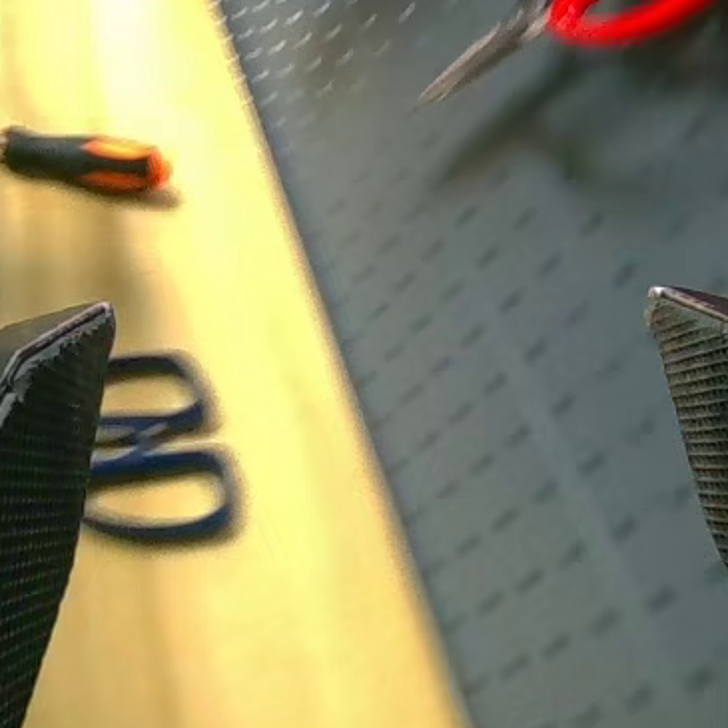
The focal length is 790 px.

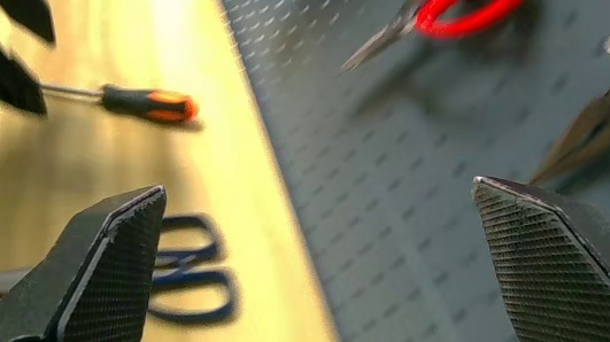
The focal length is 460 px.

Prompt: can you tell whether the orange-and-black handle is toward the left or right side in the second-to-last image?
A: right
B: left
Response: B

